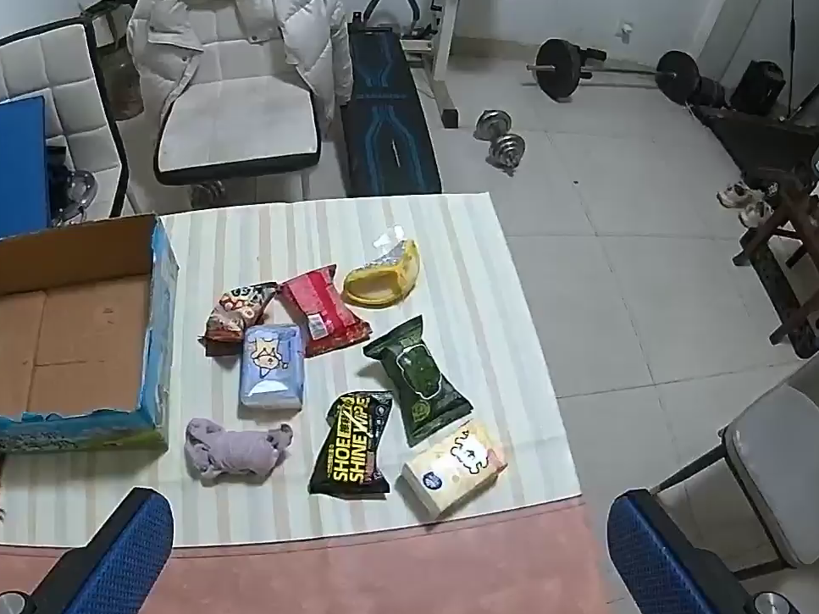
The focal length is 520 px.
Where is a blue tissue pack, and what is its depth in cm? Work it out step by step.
Pixel: (272, 366)
Endpoints: (240, 367), (303, 367)
Apparent size = 303 - 240 = 63 px
Real size ≈ 7.2 cm
Distance from the camera = focal length * real size / apparent size = 520 * 7.2 / 63 = 59.4 cm
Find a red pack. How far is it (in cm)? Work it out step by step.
Pixel: (323, 311)
Endpoints: (303, 273), (342, 347)
Apparent size = sqrt((342 - 303)^2 + (347 - 273)^2) = 84 px
Real size ≈ 10.4 cm
Distance from the camera = focal length * real size / apparent size = 520 * 10.4 / 84 = 64.4 cm
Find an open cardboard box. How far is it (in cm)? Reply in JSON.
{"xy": [47, 345], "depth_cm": 57.9}
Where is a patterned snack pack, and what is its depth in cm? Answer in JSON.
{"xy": [238, 315], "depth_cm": 58.7}
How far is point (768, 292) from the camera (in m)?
1.705
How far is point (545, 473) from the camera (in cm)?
56.7
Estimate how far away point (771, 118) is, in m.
2.352
